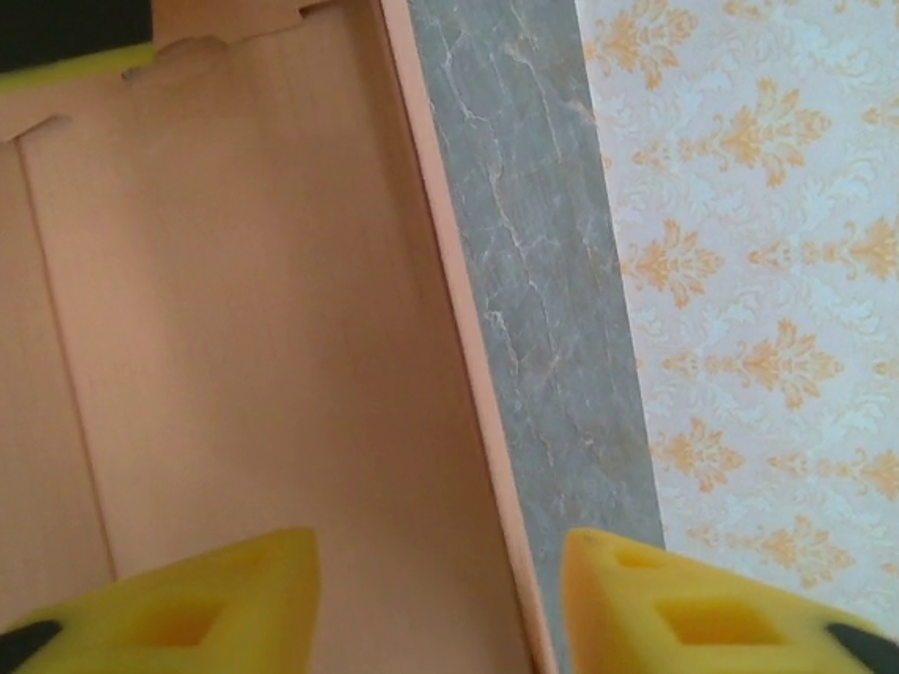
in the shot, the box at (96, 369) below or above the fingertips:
above
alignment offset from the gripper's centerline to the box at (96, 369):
left: 81mm, then up: 1mm
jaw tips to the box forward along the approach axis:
56mm
